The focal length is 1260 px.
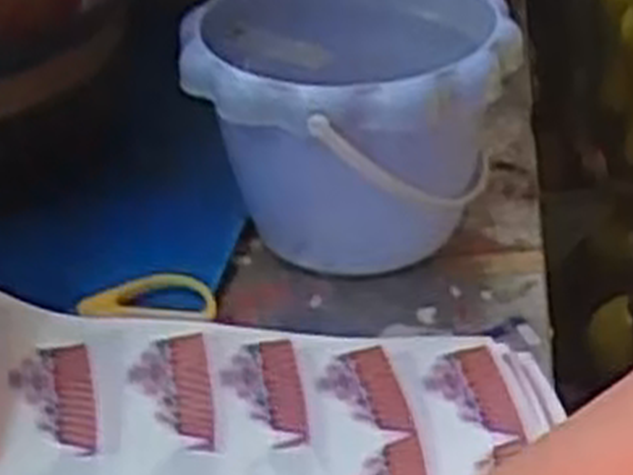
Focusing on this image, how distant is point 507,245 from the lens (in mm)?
653

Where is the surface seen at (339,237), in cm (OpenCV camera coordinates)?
(1.1, 0.0, 61.6)

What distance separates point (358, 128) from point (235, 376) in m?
0.12

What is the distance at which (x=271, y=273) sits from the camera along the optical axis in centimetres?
63.8

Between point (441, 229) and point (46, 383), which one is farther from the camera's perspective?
point (441, 229)

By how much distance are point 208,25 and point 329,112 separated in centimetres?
11.6

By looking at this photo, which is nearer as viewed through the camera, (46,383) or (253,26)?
(46,383)

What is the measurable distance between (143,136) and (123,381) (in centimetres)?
16.4

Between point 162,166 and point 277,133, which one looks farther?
point 162,166

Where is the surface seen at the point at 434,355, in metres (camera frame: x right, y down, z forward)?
(0.054, 0.054, 0.568)

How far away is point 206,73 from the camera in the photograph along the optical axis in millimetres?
570

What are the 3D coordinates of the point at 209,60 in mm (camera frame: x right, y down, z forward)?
(-47, -77, 567)

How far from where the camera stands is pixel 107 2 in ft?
1.97

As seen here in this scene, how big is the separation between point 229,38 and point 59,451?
0.23m

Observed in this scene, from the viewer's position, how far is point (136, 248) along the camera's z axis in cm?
71.5

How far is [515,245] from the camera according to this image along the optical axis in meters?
0.66

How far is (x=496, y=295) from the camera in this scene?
0.61m

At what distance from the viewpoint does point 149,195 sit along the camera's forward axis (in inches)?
27.59

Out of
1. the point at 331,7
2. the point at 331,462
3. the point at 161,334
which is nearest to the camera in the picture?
the point at 331,462

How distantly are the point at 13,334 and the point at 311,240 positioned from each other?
0.15 metres

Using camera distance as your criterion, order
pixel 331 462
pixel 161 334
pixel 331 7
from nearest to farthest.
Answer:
1. pixel 331 462
2. pixel 161 334
3. pixel 331 7

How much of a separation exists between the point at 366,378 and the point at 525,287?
10.8 centimetres

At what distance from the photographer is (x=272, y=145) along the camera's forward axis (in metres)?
0.57
